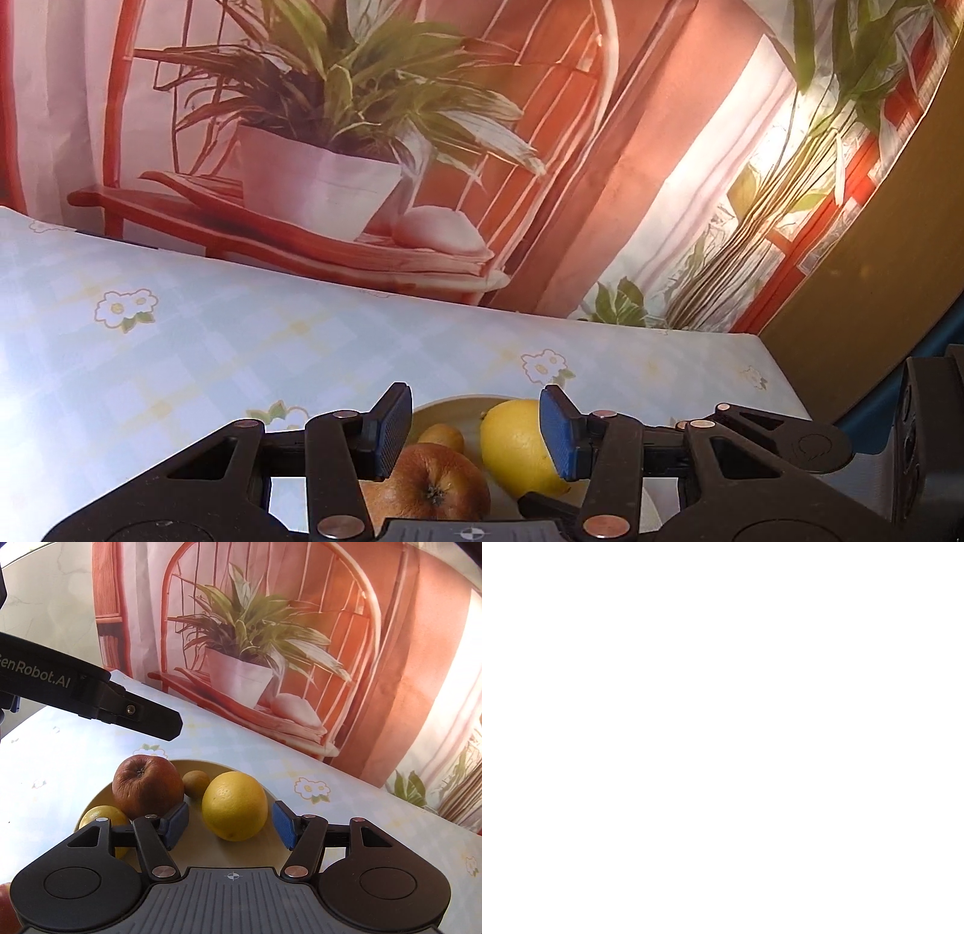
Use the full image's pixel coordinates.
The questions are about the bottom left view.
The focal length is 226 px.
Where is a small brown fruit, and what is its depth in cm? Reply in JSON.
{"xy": [196, 780], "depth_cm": 20.9}
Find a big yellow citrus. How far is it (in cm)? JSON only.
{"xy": [235, 806], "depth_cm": 16.3}
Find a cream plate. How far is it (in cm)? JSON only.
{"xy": [187, 856], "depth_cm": 17.7}
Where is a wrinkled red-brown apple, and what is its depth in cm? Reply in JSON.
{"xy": [148, 786], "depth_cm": 16.4}
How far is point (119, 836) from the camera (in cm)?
8.1
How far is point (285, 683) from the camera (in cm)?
33.8
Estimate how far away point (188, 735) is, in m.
0.302
